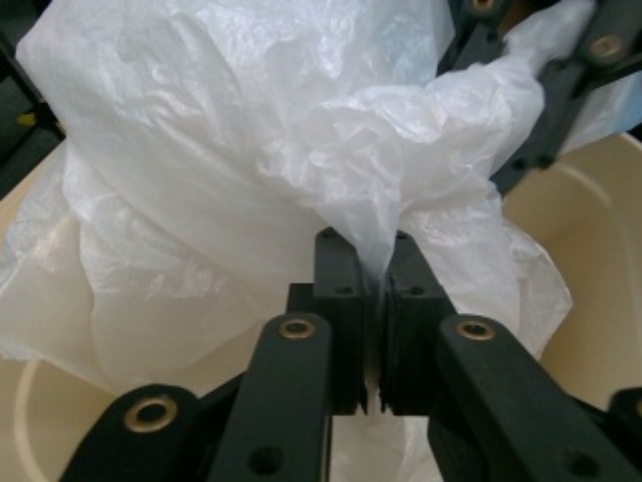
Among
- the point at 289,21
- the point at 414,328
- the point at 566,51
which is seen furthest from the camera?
the point at 566,51

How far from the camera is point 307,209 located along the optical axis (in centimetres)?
10.0

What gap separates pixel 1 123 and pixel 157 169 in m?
1.883

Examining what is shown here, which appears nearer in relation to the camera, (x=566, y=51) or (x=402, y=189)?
(x=402, y=189)

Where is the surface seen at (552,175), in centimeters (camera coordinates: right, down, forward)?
(9.4, -2.7, 17.6)

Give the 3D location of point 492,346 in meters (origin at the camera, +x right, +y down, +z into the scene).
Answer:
(0.027, 0.016, 0.067)

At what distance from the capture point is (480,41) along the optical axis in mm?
140

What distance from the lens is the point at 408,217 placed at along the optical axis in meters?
0.108

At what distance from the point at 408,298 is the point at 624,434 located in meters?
0.035

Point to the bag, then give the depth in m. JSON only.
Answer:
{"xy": [281, 131], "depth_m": 0.096}

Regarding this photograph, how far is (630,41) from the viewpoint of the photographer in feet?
0.395

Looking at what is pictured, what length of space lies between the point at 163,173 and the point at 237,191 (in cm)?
1.8

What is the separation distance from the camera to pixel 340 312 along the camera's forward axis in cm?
7.8

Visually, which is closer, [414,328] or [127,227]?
[414,328]

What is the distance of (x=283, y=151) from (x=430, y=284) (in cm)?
4.2

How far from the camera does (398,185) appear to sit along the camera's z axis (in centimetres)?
9.5

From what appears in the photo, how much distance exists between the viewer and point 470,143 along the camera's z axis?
3.90 inches

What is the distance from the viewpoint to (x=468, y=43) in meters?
0.141
